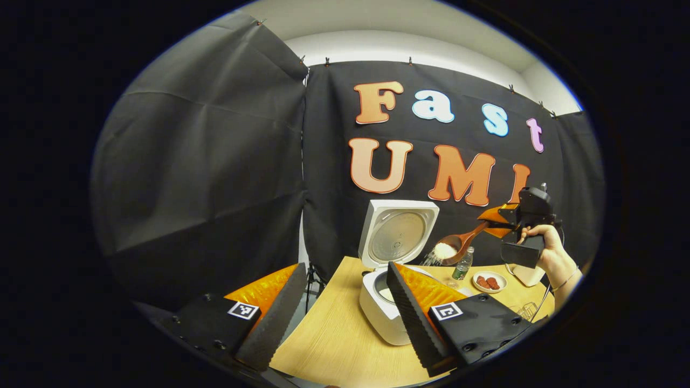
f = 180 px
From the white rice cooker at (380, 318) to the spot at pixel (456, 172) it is 31 inches.
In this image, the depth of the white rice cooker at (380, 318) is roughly 13 inches.
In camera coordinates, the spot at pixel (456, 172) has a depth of 29 inches.
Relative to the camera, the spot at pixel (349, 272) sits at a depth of 28 inches.
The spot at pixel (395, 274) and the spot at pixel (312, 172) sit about 38 inches from each other.
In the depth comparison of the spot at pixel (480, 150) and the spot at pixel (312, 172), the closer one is the spot at pixel (480, 150).
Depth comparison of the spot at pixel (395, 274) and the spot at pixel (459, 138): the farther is the spot at pixel (459, 138).
